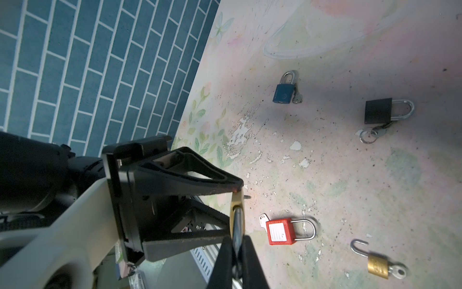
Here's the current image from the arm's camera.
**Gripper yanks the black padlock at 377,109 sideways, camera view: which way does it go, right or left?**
Left.

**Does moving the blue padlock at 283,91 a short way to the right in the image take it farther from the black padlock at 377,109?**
No.

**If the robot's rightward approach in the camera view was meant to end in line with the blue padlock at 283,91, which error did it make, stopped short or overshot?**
Stopped short.

